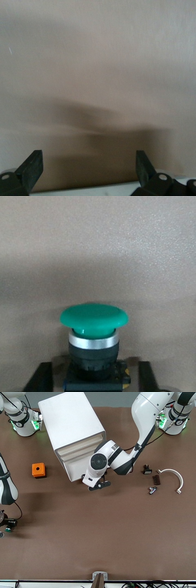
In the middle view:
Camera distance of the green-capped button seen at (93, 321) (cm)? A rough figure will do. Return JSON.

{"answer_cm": 13}

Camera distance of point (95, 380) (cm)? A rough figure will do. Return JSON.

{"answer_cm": 14}

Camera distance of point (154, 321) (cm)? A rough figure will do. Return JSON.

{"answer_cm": 16}

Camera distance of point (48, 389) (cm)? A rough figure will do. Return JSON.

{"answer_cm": 15}

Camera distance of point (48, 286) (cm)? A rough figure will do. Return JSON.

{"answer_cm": 15}

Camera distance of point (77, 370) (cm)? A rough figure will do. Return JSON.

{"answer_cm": 14}

